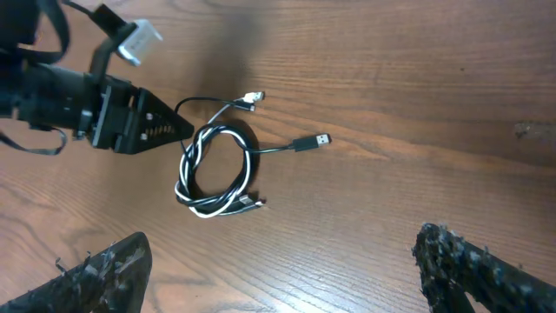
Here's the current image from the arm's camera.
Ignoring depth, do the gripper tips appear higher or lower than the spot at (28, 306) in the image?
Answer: The gripper tips are higher in the image.
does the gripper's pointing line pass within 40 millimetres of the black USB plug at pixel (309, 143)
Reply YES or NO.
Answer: NO.
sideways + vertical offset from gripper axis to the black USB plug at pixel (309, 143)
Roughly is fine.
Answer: Right by 1 inch, down by 2 inches.
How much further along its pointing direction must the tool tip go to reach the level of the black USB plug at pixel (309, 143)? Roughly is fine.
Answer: About 9 inches.
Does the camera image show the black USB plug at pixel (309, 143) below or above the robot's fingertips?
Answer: The black USB plug at pixel (309, 143) appears above the robot's fingertips in the camera image.
